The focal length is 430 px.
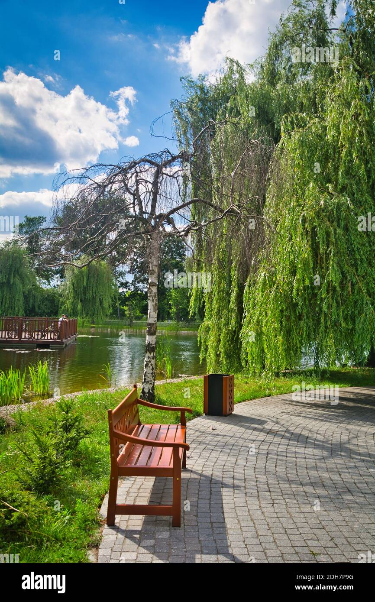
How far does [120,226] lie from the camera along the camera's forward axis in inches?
310

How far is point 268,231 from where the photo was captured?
28.7 ft

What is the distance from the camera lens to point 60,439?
5.11 metres

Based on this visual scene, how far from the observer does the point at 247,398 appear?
10.1 m

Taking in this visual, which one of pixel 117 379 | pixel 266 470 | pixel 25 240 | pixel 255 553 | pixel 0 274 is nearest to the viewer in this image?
pixel 255 553

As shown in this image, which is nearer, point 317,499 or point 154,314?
point 317,499

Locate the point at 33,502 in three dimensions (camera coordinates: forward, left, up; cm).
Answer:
(367, 131, -172)

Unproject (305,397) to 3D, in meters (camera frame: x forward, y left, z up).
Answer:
(10.32, -2.83, -2.31)

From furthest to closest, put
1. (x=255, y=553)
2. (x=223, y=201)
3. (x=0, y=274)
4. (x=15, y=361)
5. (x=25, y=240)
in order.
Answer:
(x=0, y=274), (x=15, y=361), (x=223, y=201), (x=25, y=240), (x=255, y=553)

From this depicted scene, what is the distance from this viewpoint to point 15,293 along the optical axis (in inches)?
1244

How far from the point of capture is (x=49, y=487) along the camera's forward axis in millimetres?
4340

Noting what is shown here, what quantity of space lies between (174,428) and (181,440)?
638mm

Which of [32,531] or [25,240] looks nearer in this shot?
[32,531]

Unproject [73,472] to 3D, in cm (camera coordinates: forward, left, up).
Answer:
(496, 131, -197)

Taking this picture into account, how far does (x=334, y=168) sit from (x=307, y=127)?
116cm

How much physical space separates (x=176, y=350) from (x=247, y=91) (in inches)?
604

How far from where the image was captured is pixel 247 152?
27.9 ft

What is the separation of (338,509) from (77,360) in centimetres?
1651

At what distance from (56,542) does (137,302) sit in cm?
4710

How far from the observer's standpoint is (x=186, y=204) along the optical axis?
26.4ft

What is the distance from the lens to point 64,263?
7.84 m

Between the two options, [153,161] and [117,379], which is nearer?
[153,161]

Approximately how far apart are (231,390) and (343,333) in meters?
2.47
